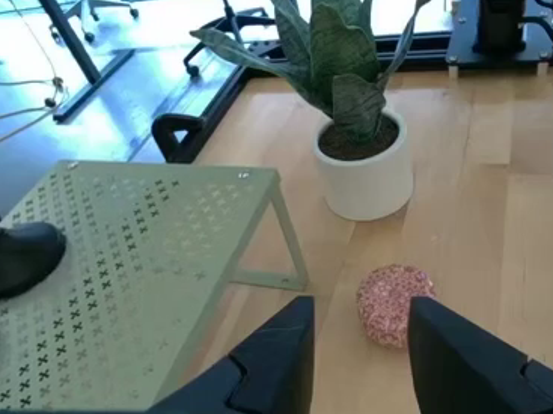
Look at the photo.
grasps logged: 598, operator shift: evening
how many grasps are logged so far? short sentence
598 grasps are logged so far.

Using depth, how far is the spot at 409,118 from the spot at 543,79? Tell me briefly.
173 millimeters or so.

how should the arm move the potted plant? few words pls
Grip the pot, keep it upright

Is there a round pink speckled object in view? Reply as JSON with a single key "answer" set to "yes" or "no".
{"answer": "yes"}

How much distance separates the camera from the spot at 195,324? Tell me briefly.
Around 277 millimeters.

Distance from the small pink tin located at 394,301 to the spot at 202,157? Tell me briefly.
Around 368 millimeters, point to point.

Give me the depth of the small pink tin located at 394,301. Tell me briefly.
367 millimeters.

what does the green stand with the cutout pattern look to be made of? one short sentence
It looks like painted sheet metal.

